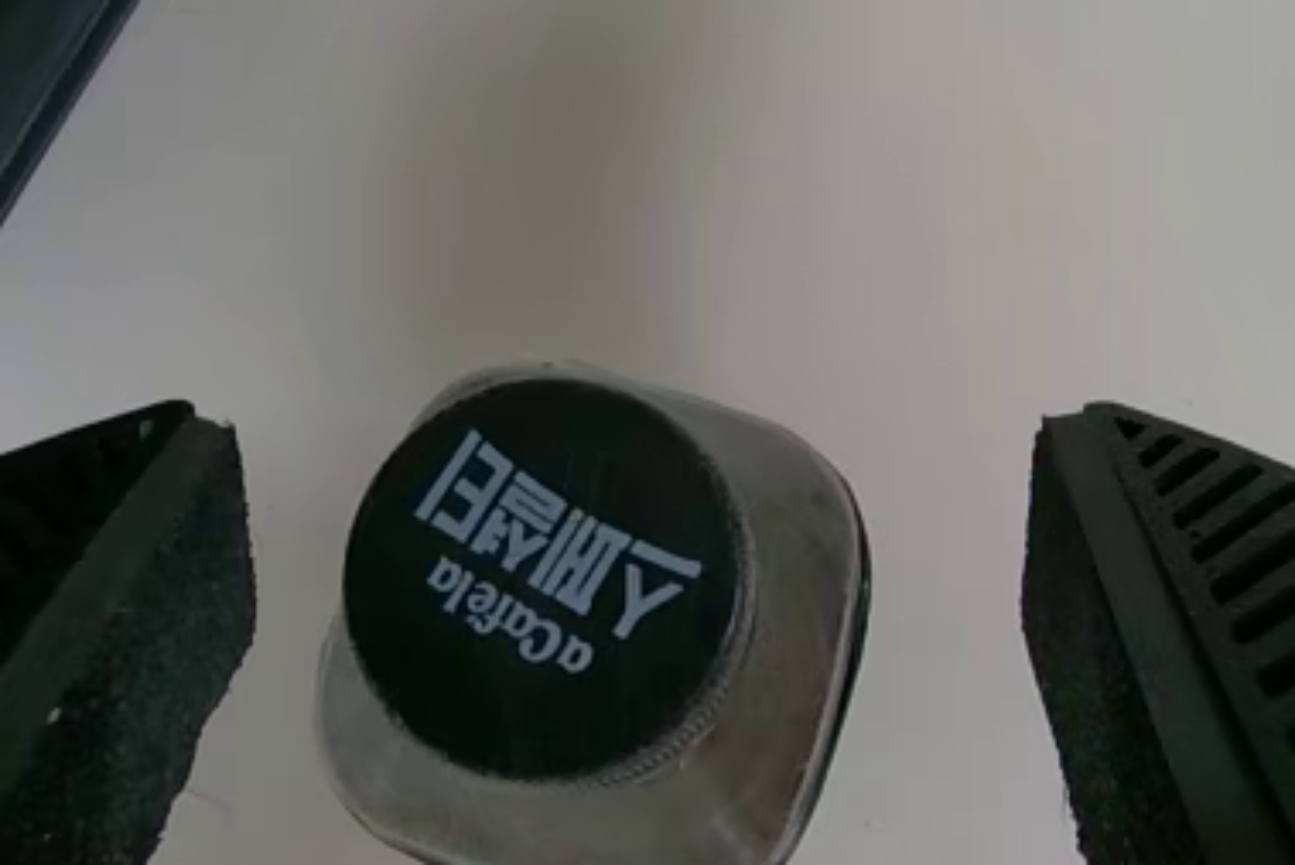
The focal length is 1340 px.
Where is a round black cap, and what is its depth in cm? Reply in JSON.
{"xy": [541, 572], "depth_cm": 12.0}
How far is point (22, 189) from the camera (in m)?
0.306
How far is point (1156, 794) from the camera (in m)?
0.083
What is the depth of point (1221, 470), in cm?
10.7
